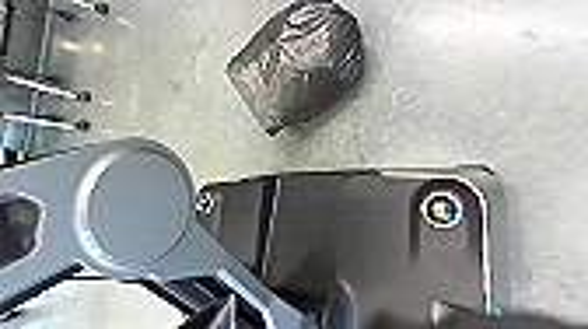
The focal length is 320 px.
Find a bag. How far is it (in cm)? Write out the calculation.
Position in the image: (302, 64)
Edges: (247, 98), (356, 23)
Span in pixels = sqrt((356 - 247)^2 + (98 - 23)^2) = 132 px
Real span ≈ 31.6 cm
Depth = focal length * real span / span in pixels = 320 * 31.6 / 132 = 76.6 cm
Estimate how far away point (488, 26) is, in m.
0.701
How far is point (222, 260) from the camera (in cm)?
38.0
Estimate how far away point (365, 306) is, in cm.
49.9
